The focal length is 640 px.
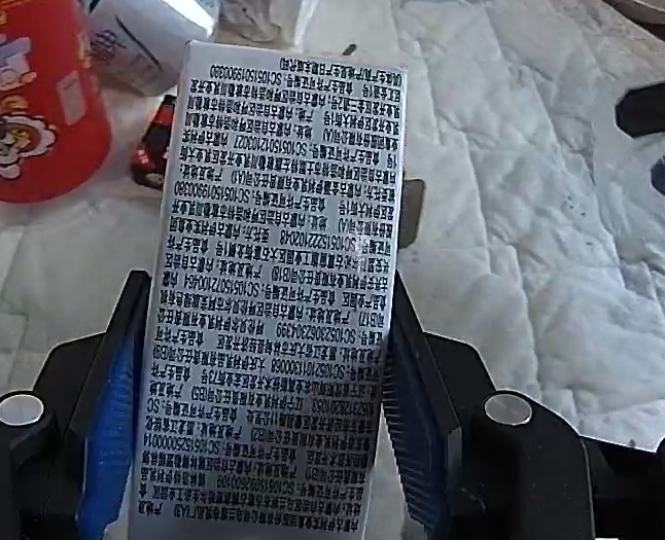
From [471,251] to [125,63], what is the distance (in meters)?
0.189

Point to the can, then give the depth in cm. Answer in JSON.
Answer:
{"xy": [19, 71], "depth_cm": 20.5}

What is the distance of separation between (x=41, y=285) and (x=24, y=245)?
23 mm

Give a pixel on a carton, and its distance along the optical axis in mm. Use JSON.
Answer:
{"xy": [276, 287], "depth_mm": 107}

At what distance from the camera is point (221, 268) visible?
0.106 metres

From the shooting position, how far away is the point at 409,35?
384 mm

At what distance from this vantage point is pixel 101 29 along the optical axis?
26.2cm

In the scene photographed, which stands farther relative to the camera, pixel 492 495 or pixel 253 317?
pixel 253 317

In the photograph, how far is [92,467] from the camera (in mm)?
75

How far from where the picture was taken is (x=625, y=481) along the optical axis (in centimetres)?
7.9

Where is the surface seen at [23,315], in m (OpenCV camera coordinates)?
(-0.124, 0.023, 0.238)

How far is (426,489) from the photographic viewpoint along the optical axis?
84 millimetres

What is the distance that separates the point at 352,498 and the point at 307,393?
0.020 metres

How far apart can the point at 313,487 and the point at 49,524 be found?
4.6 centimetres

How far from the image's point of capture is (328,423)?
106mm

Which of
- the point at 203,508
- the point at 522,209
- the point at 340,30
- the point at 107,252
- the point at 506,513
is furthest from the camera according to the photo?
the point at 340,30

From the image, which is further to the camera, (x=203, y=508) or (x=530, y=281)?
(x=530, y=281)

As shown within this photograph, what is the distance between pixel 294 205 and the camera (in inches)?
4.27

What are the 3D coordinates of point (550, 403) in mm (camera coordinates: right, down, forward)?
(94, 61, 261)
